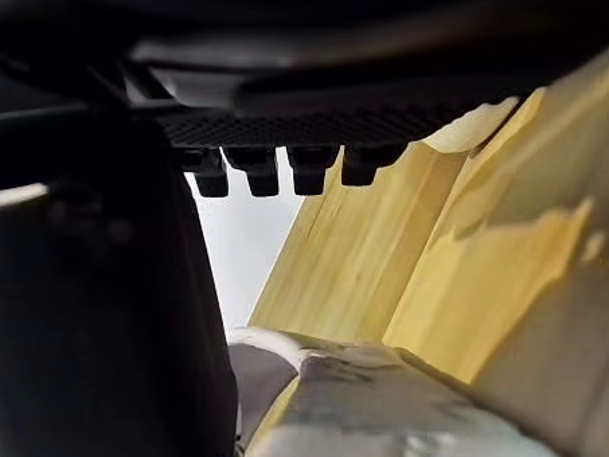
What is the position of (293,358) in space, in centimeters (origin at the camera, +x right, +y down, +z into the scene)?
(-0.3, 3.3, 10.3)

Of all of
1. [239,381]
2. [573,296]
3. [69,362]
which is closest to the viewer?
[69,362]

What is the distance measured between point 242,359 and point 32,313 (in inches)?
3.24

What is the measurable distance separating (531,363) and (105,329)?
0.07 meters

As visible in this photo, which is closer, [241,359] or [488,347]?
[488,347]

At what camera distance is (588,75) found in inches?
4.42

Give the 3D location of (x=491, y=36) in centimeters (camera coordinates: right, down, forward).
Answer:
(2.3, -2.3, 5.2)

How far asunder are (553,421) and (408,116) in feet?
0.18

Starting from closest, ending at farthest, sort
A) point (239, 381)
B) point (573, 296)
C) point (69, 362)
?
point (69, 362), point (573, 296), point (239, 381)

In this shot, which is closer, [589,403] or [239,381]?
[589,403]

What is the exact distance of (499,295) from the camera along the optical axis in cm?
9.7

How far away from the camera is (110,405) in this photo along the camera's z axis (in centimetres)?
5.2

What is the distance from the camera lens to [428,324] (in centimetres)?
12.6

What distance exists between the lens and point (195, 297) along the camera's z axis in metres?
0.06

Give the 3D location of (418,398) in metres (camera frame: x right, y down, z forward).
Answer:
(0.020, 0.030, 0.073)

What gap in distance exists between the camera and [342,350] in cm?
10.4

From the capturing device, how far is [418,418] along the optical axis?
0.06 meters

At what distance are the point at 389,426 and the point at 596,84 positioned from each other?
98 millimetres

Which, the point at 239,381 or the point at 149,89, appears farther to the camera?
the point at 239,381

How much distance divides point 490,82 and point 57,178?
6.0 centimetres

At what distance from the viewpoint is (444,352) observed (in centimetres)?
10.8

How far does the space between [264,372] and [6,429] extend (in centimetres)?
8.3

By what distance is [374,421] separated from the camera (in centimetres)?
6.3
